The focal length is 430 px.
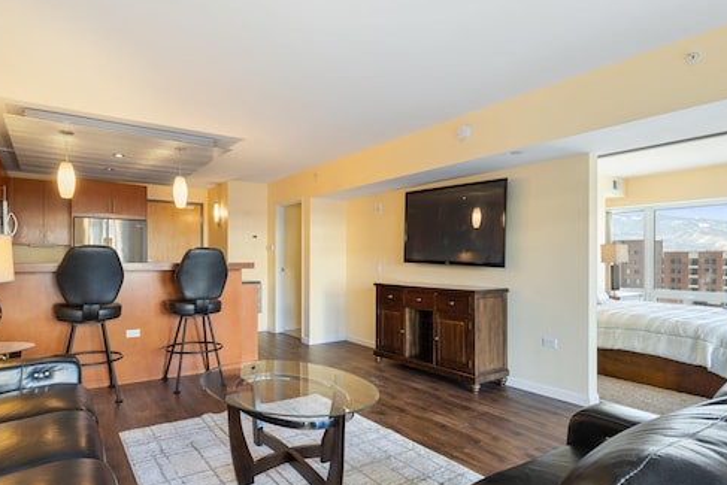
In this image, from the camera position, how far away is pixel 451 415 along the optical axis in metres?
3.23

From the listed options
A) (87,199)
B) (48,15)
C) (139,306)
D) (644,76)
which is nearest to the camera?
(48,15)

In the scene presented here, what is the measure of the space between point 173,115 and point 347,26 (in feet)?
6.85

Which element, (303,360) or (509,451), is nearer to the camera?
(509,451)

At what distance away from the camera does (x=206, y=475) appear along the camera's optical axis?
7.45 ft

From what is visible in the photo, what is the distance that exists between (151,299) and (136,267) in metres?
0.36

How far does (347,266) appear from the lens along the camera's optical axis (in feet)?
20.9

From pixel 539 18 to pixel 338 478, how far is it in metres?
2.56

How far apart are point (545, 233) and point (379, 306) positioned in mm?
2061

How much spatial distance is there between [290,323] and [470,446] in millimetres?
4869

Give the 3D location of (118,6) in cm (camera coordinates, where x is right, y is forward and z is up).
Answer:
(-125, 223, 119)

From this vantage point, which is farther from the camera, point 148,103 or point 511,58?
point 148,103

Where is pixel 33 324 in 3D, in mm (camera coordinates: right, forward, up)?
(-2877, 3677, -721)

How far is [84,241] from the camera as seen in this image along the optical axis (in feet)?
20.4

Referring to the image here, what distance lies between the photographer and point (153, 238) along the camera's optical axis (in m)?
7.51

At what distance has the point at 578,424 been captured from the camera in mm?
1629

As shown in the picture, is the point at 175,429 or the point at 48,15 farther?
the point at 175,429

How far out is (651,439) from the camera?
0.58 m

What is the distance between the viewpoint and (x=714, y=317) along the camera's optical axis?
4128 mm

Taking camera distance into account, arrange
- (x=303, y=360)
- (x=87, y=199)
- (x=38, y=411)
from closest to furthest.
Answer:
(x=38, y=411) < (x=303, y=360) < (x=87, y=199)

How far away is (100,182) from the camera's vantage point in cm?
628

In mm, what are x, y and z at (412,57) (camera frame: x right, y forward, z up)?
(315, 2801, 1179)

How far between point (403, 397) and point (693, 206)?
219 inches
